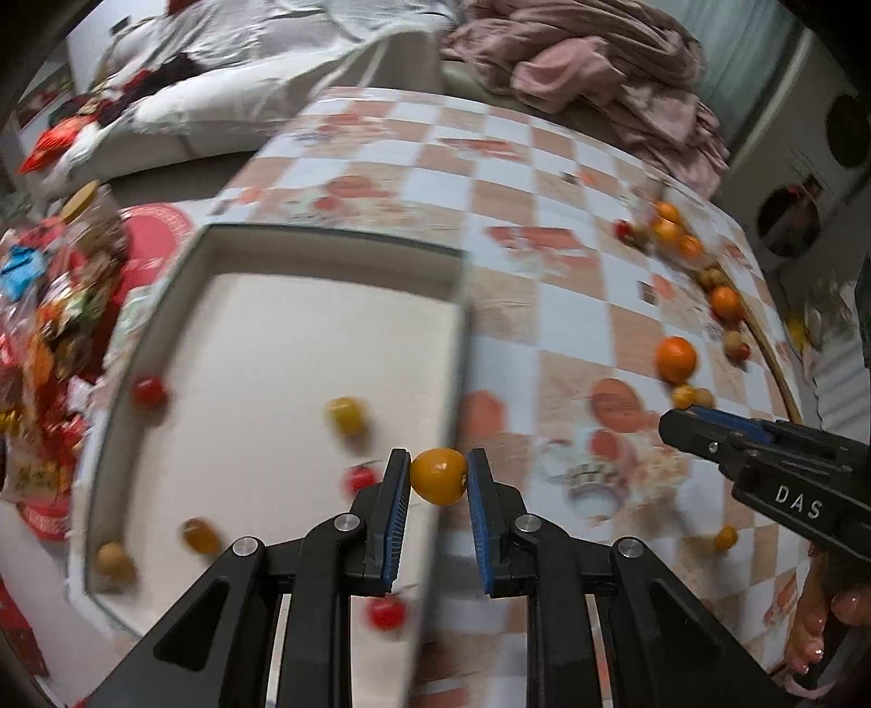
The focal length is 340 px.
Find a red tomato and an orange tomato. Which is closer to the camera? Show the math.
Red tomato: pixel (385, 613), depth: about 13.3 cm
Orange tomato: pixel (440, 468), depth: about 11.2 cm
Compare the depths: 11.2 < 13.3
Closer: orange tomato
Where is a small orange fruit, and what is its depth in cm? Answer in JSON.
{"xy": [675, 355], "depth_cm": 21.6}
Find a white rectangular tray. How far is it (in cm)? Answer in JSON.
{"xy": [267, 323], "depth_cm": 20.8}
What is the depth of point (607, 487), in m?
0.195
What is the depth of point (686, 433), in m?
0.129
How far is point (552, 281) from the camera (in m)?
0.259
